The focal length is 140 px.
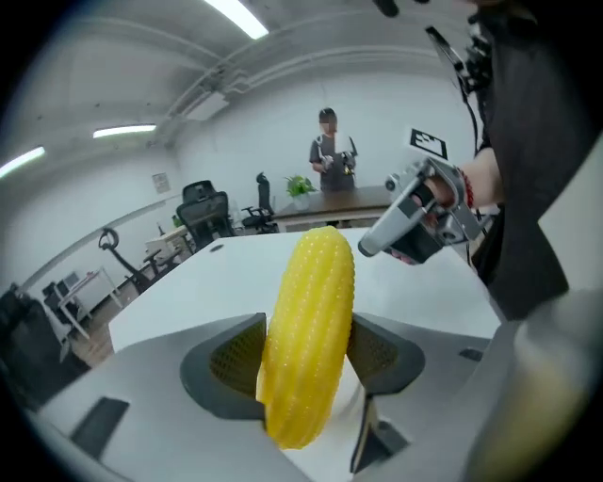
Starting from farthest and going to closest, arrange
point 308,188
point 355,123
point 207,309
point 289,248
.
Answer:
point 355,123, point 308,188, point 289,248, point 207,309

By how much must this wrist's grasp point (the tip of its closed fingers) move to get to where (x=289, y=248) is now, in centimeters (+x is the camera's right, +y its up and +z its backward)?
(-5.2, 3.7, -33.3)

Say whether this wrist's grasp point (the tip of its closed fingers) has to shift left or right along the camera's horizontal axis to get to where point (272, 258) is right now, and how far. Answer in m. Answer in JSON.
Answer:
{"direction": "left", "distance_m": 0.097}

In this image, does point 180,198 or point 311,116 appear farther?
point 180,198

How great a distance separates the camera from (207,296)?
29.3 cm

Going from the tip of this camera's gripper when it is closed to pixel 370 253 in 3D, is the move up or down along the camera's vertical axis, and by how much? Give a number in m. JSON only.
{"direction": "up", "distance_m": 0.041}

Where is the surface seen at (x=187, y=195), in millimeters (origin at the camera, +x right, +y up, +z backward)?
(-1057, 432, -1043)

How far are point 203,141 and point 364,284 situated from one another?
4.33 m

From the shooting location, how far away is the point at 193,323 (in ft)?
0.72

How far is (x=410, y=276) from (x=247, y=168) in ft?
10.80

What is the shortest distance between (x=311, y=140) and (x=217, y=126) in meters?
2.25

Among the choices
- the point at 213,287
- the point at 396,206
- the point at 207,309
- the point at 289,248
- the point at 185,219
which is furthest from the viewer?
the point at 185,219

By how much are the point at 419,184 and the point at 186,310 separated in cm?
47.8

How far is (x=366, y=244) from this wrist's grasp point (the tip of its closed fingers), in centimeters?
9.3

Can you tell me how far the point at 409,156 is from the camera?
191.6 centimetres

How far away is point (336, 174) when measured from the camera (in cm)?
125.0

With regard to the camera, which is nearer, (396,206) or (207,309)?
(396,206)

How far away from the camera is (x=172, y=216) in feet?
6.50

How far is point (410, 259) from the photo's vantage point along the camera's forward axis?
0.554ft

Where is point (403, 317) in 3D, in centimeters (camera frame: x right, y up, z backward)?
(14.8, -11.1, -17.1)

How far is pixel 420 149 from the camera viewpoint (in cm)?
12.4

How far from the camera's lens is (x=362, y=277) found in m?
0.27

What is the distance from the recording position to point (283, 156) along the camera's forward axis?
2.46 metres

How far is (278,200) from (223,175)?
1513 millimetres

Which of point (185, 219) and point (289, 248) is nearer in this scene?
point (289, 248)

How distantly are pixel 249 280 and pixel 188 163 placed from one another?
4582 mm

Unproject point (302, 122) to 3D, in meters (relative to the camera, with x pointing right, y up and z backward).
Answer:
(-0.014, 2.141, -2.087)
